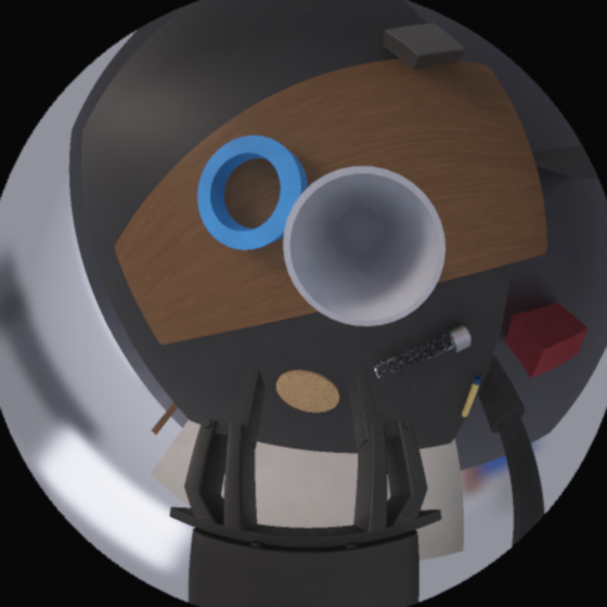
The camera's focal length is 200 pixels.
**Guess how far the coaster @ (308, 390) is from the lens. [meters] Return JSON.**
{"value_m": 0.279}

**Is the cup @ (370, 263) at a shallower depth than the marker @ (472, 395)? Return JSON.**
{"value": true}

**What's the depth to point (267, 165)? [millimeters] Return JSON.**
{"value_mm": 160}

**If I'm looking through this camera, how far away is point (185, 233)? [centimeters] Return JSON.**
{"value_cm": 21.6}

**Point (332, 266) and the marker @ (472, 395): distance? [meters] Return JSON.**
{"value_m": 0.299}

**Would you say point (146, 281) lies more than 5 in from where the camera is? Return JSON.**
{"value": true}

